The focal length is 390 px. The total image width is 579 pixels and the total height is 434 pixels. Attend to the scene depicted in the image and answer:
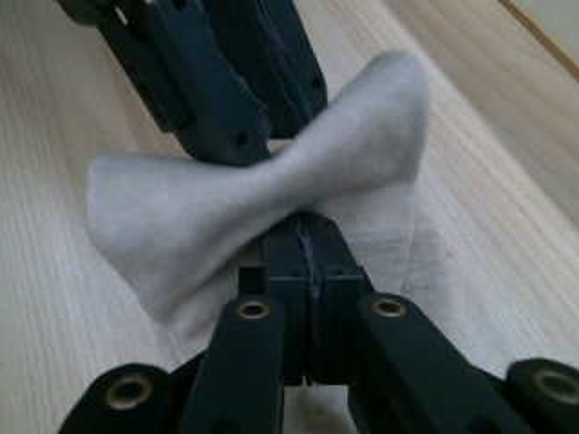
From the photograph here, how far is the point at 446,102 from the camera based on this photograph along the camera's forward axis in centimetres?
15.0

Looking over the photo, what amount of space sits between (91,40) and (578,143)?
0.626 feet

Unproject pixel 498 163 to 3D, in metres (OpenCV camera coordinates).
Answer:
(0.072, -0.018, 0.140)

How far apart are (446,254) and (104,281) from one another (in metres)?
0.108

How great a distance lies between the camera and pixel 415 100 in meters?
0.087

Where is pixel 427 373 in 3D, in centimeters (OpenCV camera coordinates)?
(1.8, 2.0, 5.3)

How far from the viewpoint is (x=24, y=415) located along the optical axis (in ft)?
0.341

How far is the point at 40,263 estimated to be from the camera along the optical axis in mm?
121

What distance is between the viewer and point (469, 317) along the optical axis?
11.9cm

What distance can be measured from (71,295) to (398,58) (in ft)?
0.371

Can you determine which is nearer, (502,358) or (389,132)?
(389,132)

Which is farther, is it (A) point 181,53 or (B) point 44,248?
(B) point 44,248

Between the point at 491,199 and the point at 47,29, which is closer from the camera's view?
the point at 491,199

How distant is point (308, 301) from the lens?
0.068 meters

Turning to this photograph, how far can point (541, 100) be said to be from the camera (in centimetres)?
15.2

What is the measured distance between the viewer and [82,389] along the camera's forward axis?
107 mm

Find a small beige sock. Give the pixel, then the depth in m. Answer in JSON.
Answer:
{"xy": [241, 205], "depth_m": 0.081}

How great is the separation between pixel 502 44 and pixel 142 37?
0.149 m
